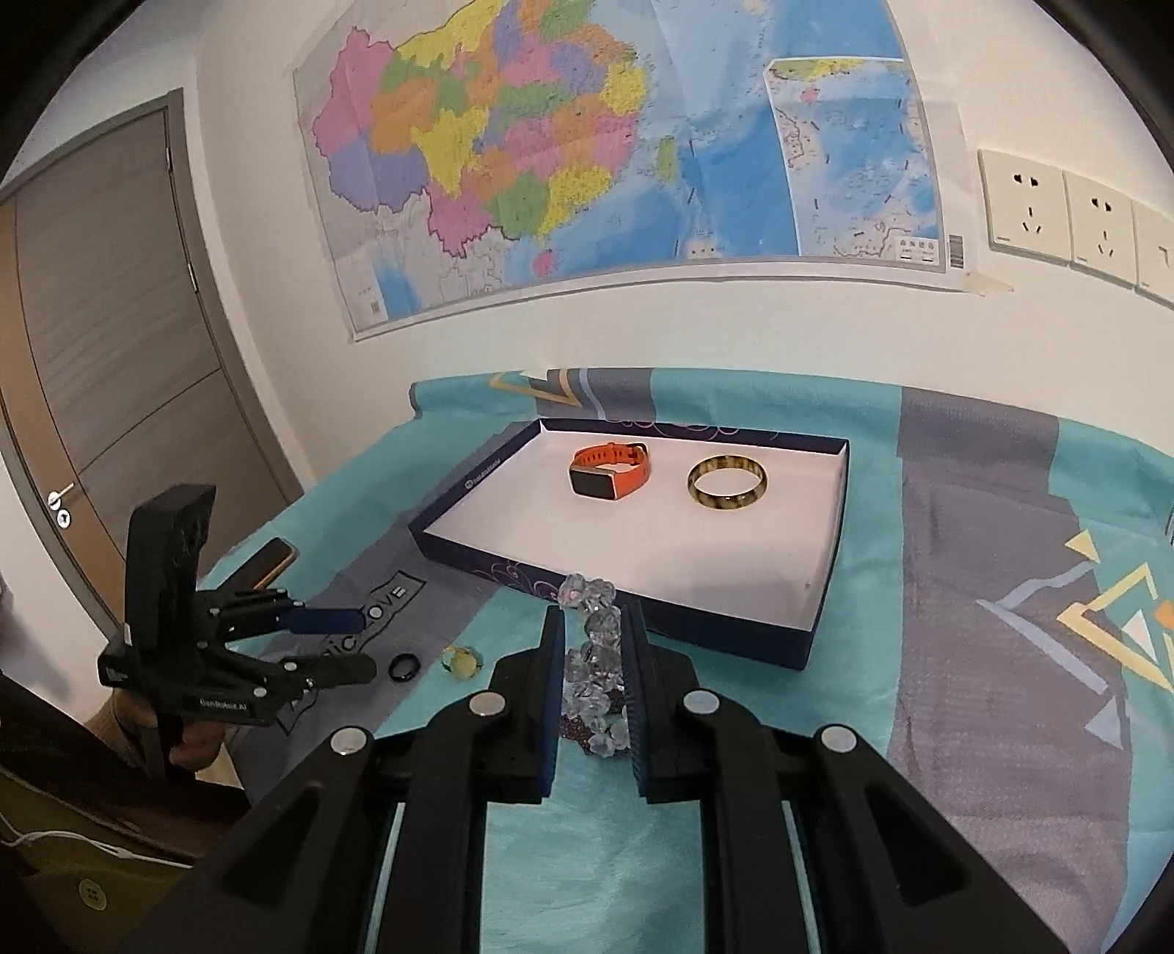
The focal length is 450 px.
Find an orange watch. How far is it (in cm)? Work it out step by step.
Position in the image: (588, 478)
Opposite edges: (569, 471), (650, 471)
Size in pixels = 650 - 569 = 81 px
Actual size ≈ 6.5 cm
Depth = focal length · actual size / size in pixels = 450 · 6.5 / 81 = 36.1 cm
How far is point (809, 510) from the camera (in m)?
0.290
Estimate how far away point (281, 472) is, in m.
1.278
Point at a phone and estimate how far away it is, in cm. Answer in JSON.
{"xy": [271, 561], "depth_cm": 39.7}
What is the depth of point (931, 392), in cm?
30.4
